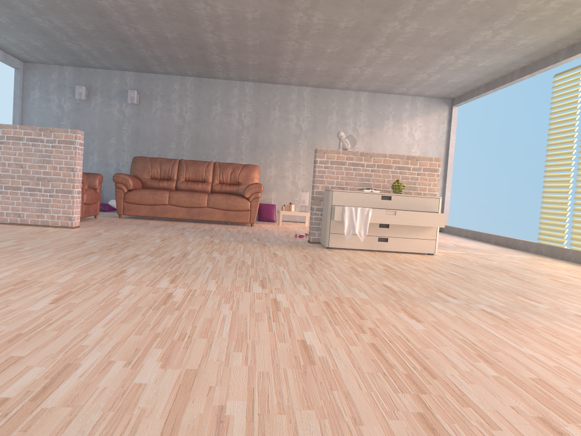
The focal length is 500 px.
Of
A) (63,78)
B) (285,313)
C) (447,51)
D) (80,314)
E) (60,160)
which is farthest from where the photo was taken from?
(63,78)

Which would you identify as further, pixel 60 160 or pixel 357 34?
pixel 357 34

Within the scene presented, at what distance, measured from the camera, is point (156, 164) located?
8.03 metres

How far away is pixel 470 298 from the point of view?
299 centimetres

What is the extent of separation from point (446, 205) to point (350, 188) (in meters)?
4.37

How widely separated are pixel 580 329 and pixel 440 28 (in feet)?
13.5

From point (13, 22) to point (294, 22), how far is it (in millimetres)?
3694

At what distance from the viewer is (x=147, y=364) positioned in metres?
1.54

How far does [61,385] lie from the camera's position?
1.34 m

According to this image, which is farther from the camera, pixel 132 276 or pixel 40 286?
pixel 132 276

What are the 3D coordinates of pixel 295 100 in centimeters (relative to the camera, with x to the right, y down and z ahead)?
(9, -213, 912)

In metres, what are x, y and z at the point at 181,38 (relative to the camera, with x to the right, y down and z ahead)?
(-1.44, -2.37, 6.65)

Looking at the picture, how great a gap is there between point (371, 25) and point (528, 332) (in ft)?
14.1

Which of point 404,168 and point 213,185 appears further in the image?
point 213,185

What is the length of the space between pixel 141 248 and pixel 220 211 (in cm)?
322

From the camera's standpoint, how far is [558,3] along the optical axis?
4669 mm

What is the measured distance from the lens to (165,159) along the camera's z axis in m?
8.13

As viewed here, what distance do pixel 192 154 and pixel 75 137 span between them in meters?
3.74

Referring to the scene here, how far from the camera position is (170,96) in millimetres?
8953

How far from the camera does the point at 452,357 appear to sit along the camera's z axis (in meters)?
1.82

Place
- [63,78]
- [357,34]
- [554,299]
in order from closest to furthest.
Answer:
[554,299], [357,34], [63,78]

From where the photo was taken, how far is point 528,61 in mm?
6556

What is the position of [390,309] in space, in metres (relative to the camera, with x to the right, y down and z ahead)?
(0.51, 0.46, 2.56)
